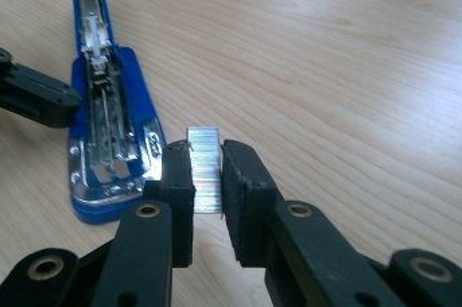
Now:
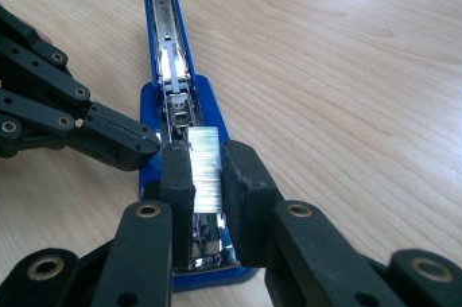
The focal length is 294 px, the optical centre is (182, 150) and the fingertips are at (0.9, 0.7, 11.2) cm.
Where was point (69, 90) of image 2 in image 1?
out of view
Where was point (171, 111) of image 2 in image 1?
[92, 71]
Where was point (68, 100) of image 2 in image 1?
out of view
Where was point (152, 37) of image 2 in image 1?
[77, 14]
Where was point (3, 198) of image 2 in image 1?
out of view
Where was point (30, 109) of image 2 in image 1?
out of view
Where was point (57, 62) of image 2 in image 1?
out of view
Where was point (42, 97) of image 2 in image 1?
out of view
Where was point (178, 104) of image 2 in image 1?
[98, 65]
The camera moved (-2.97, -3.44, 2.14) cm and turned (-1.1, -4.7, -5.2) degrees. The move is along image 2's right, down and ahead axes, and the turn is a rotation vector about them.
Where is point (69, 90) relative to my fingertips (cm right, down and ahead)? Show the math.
Match in image 1: out of view, so can't triangulate
Depth by eye: about 14.0 cm
Right of the camera = (x - centre x) * depth / focal length = (69 - 182) * 14.0 / 294 = -5.4 cm
Down from the camera = (y - centre y) * depth / focal length = (90 - 150) * 14.0 / 294 = -2.9 cm
From the fingertips = (right, down, depth) - fingertips = (-5.4, -2.9, 14.0) - (0.9, 0.7, 11.2) = (-6.3, -3.6, 2.8) cm
Between the fingers? no
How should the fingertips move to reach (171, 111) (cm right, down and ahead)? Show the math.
Match in image 1: (92, 71)
Lens distortion: small
Corrected for the turn = (92, 71) rotated by (1.1, 4.7, 5.2) degrees = (125, 60)
Shift in y = 60 - 111 = -51 px
Pixels from centre = 60 - 150 = -90 px
Depth = (focal length * move down - pixels from centre * move ahead) / shift = (294 * (-3.44) - (-90) * 2.14) / (-51) = (-1011.36 - (-192.6)) / (-51) = -818.76 / (-51) = 16.1 cm
Right of the camera = (x - centre x) * depth / focal length = (171 - 182) * 16.1 / 294 = -0.6 cm
Down from the camera = (y - centre y) * depth / focal length = (111 - 150) * 16.1 / 294 = -2.1 cm
From the fingertips = (right, down, depth) - fingertips = (-0.6, -2.1, 16.1) - (0.9, 0.7, 11.2) = (-1.5, -2.8, 4.9) cm
Between the fingers? no
